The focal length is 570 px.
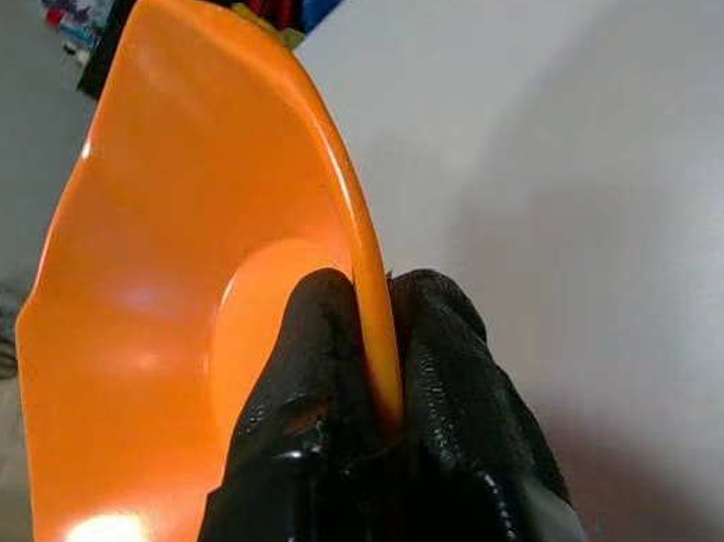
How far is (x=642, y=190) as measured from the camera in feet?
0.571

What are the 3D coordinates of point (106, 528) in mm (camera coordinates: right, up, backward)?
(-88, -88, -192)

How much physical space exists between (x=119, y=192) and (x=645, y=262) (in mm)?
166

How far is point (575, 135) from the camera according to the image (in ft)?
0.663

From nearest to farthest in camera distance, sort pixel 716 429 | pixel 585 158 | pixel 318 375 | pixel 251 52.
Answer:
pixel 318 375
pixel 251 52
pixel 716 429
pixel 585 158

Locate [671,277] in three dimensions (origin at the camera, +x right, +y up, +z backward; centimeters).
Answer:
(8.4, -0.2, -15.9)

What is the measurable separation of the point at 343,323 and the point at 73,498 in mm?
169

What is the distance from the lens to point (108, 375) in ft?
0.676

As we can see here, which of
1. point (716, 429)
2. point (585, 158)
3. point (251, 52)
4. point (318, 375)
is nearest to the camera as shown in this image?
point (318, 375)

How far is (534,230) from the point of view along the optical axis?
0.668 feet

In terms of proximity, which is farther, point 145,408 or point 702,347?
point 145,408

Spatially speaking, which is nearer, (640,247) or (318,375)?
(318,375)

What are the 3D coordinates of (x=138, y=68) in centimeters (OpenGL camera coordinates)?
(-6.2, 5.6, -15.0)

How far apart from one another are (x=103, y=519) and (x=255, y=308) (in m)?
0.092

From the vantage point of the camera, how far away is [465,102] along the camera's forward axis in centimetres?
26.1

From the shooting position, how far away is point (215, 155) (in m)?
0.157

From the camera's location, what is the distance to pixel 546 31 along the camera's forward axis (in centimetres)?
23.3

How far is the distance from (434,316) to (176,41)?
9.7 centimetres

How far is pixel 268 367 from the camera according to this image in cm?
7.3

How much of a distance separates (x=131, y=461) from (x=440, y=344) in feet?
0.550

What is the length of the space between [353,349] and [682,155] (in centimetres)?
14.1

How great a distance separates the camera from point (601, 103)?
0.647 feet
